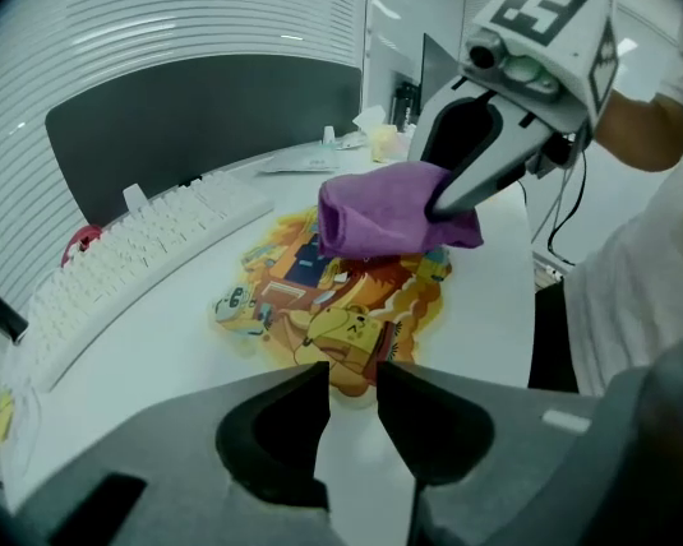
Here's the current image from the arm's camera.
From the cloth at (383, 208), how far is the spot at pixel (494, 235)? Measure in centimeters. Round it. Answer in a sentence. The spot at pixel (494, 235) lies at a distance from the cloth at (383, 208) of about 22 centimeters.
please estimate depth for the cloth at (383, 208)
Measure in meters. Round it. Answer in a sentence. The cloth at (383, 208) is at a depth of 0.11 meters.
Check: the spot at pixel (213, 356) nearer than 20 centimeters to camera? Yes.
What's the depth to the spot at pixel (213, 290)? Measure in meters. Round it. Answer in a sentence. Looking through the camera, the spot at pixel (213, 290) is about 0.16 meters away.
